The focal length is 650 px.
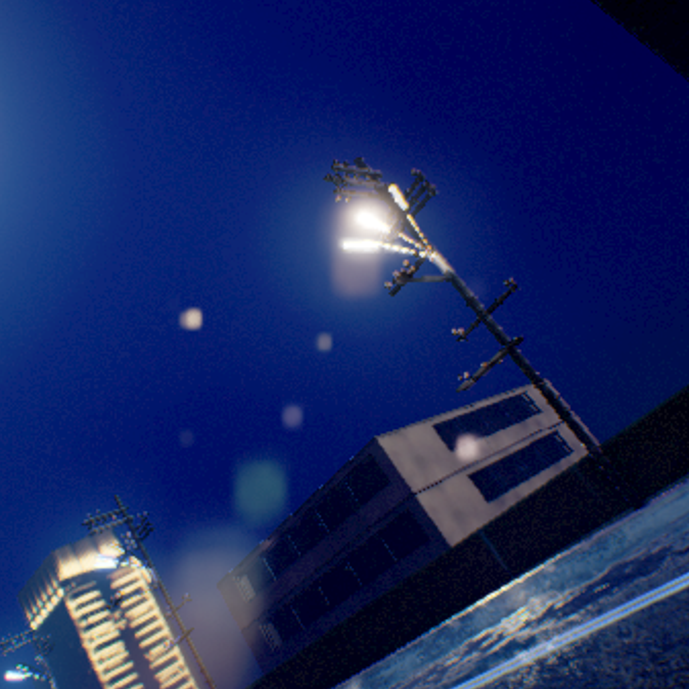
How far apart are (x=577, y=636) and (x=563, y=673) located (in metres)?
0.95

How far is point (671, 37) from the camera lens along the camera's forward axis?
1227 inches

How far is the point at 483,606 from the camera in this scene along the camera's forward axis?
1356 centimetres

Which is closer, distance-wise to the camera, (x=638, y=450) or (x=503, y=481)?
(x=638, y=450)

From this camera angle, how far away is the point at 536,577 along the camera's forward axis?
489 inches

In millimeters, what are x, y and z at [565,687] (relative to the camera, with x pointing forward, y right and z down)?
(4652, 1572, 2468)

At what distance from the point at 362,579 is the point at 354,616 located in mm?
14593

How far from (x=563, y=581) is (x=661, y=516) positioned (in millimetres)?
1733

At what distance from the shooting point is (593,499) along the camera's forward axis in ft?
44.5

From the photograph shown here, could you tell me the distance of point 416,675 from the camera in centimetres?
1001

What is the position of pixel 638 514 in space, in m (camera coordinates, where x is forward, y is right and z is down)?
(11.78, 5.21, 3.05)

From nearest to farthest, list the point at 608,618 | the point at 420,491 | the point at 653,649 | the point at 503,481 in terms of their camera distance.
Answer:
1. the point at 653,649
2. the point at 608,618
3. the point at 420,491
4. the point at 503,481

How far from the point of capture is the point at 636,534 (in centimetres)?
958

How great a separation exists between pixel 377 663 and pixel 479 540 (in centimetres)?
456

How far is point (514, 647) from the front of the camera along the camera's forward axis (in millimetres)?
7279

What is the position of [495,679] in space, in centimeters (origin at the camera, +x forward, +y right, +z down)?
(629, 146, 327)

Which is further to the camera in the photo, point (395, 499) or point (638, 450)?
point (395, 499)

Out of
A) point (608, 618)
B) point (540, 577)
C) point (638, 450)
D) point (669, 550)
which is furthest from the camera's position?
point (638, 450)

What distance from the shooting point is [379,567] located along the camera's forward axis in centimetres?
3125

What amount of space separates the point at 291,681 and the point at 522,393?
26480 millimetres

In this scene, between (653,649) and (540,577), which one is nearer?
(653,649)

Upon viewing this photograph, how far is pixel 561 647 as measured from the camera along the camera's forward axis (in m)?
5.90

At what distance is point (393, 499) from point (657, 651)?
25.8 metres
